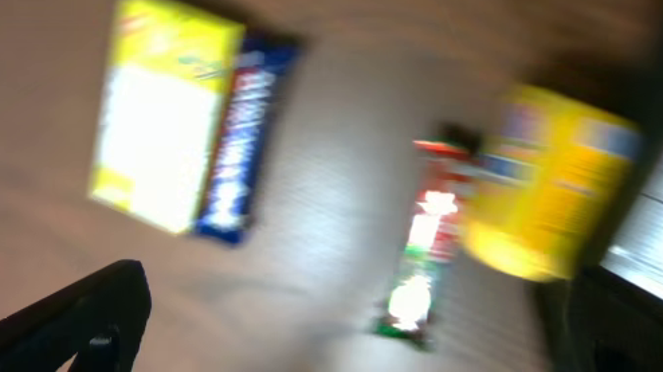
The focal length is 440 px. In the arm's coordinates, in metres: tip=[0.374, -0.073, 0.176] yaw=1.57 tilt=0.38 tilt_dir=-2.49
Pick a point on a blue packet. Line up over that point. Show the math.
Blue packet: pixel (265, 61)
Spot straight below the gripper: (422, 141)
Gap right in the image ≈ -0.097 m
Gap up in the image ≈ 0.048 m
Image right, in the arm's axes = (cos(yaw), sin(yaw)) = (cos(1.57), sin(1.57)) = (0.001, 1.000)
Image up, in the arm's axes = (-sin(yaw), cos(yaw)) = (-1.000, 0.001)
Move = gap right × image right + gap up × image up = -0.097 × (0.001, 1.000) + 0.048 × (-1.000, 0.001) = (-0.048, -0.097) m
New position = tip + move = (0.374, -0.073) + (-0.048, -0.097) = (0.326, -0.170) m
Length of the move = √((-0.048)² + (-0.097)²) = 0.108 m
Already lined up (within 0.02 m)? 0.108 ≥ 0.02, so no
